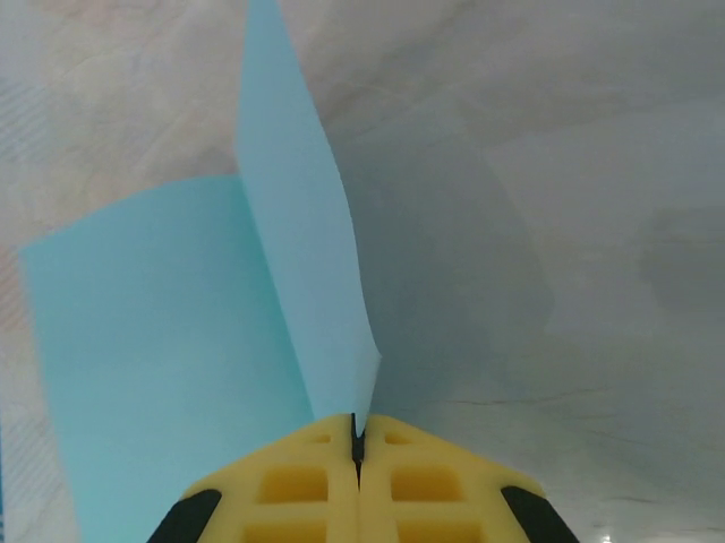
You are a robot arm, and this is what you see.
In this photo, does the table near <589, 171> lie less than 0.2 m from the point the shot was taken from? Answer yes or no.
yes
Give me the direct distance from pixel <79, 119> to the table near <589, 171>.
Estimated: 291 mm.
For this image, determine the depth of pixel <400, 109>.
It's roughly 138 mm from the lens.
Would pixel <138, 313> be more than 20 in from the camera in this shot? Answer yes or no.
no
